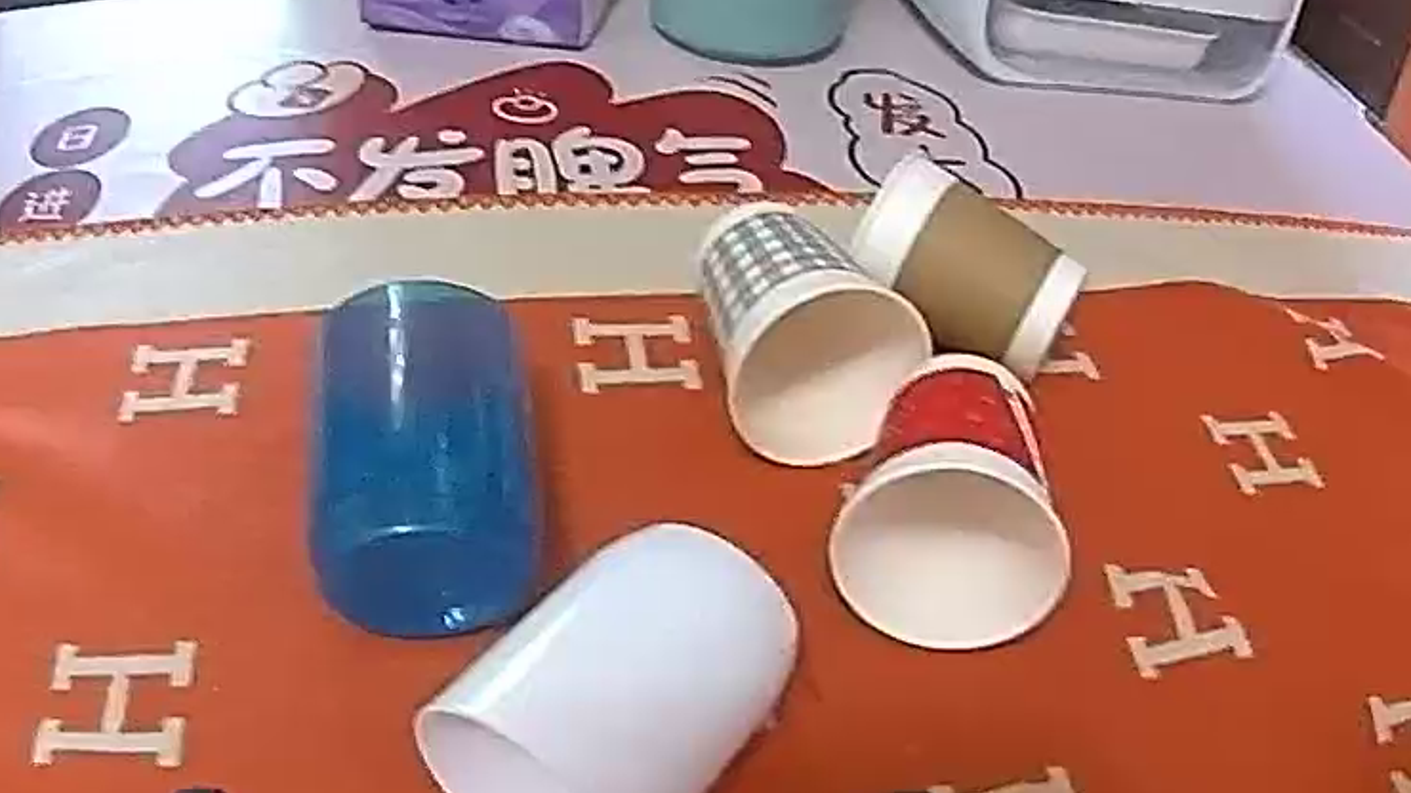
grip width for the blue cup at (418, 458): 6.9 cm
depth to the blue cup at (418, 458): 34.1 cm
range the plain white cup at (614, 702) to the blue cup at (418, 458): 9.9 cm
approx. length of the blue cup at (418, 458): 11.9 cm
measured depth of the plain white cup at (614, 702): 28.7 cm
